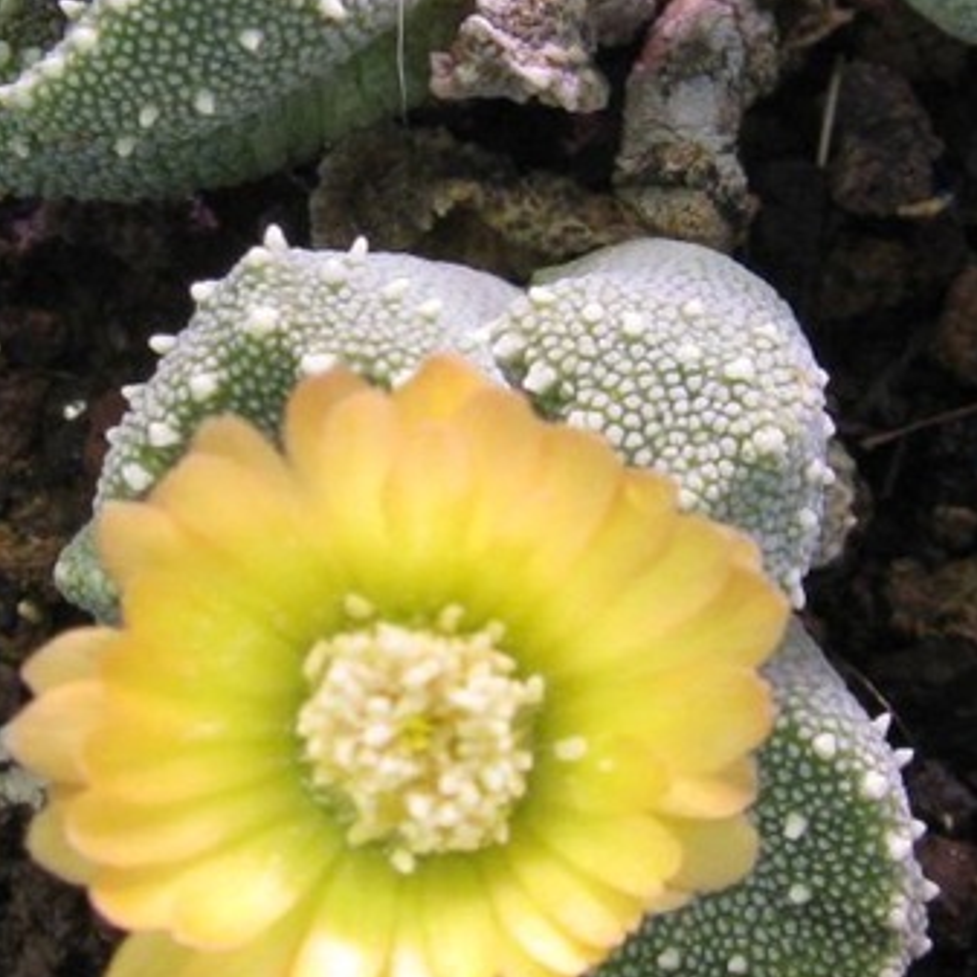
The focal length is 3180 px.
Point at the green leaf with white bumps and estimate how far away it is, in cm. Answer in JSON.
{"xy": [181, 1], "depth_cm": 12.6}
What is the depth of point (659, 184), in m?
0.142
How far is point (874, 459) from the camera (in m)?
0.147
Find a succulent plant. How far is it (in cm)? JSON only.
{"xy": [729, 465], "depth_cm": 12.3}
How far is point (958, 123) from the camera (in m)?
0.149
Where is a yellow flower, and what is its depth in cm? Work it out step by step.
Pixel: (398, 723)
Edge pixels: (97, 897), (729, 531)
Span in pixels = √((729 − 97)² + (897 − 531)²) = 730 px
Actual span ≈ 2.5 cm
Distance from the camera = focal length × actual span / span in pixels = 3180 × 2.5 / 730 = 10.9 cm
